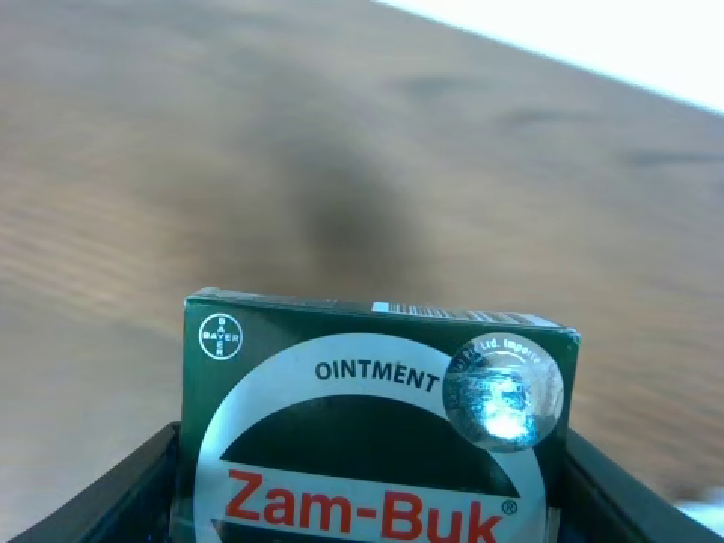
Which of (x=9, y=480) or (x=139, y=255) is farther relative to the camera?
(x=139, y=255)

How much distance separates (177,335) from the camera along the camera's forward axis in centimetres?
30.0

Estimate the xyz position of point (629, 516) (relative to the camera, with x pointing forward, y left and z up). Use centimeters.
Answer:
(6.0, -3.3, -3.0)

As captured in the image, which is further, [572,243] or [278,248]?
[572,243]

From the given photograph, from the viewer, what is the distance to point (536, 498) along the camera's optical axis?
0.252 ft

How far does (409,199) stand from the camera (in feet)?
1.235

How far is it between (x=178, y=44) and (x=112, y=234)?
17.9 centimetres

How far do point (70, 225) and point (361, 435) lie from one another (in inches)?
12.20

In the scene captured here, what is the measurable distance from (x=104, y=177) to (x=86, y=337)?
115 millimetres

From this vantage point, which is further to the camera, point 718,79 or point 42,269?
point 718,79

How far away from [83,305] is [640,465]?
37.4cm

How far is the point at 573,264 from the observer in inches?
15.08

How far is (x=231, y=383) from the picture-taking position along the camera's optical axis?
7.9 cm

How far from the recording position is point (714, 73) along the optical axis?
17.71 inches

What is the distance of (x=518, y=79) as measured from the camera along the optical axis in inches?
17.98

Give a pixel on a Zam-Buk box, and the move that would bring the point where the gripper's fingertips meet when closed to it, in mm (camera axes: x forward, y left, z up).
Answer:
[361,376], offset (-17, -3, 17)

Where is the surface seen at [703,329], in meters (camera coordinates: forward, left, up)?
(0.384, -0.265, -0.045)

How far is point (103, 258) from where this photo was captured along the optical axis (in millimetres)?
310
